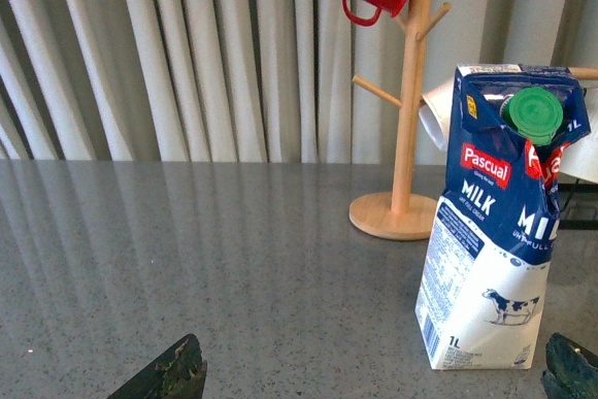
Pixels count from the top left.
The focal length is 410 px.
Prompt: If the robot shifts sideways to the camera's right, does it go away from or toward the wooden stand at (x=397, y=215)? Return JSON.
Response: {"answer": "toward"}

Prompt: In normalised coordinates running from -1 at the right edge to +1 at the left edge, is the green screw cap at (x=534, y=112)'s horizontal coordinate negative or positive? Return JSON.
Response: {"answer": "negative"}

